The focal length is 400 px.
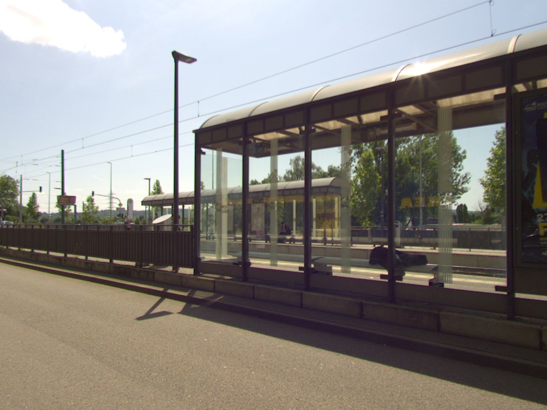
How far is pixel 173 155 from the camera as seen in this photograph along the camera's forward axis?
28.4ft

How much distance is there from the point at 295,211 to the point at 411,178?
35.1 meters

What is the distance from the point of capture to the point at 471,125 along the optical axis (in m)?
6.30

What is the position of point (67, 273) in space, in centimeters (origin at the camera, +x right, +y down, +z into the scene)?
(-543, 178, 1056)

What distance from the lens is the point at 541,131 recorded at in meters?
4.24

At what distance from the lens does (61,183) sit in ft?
140

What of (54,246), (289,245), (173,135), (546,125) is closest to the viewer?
(546,125)

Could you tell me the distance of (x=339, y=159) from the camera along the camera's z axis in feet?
18.6

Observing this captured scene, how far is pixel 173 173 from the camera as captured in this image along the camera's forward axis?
8.60m

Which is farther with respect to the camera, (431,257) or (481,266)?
(431,257)

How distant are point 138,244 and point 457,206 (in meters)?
6.98

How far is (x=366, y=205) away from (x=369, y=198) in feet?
2.69

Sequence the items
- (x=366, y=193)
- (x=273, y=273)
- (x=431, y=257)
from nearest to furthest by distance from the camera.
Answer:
(x=273, y=273)
(x=431, y=257)
(x=366, y=193)

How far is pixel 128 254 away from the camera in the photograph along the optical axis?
9.54 metres

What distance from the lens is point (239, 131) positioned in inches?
285

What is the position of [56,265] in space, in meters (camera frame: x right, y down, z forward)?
(-6.54, 1.76, 12.02)

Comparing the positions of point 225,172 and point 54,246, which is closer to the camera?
point 225,172

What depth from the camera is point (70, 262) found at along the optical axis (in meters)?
11.3

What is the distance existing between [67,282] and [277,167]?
6.46 metres

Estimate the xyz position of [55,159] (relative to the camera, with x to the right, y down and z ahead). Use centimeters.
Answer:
(-2294, -468, 4222)

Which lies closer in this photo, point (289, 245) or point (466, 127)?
point (466, 127)

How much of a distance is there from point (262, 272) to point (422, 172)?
45.7 meters

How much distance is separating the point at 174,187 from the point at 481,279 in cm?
624
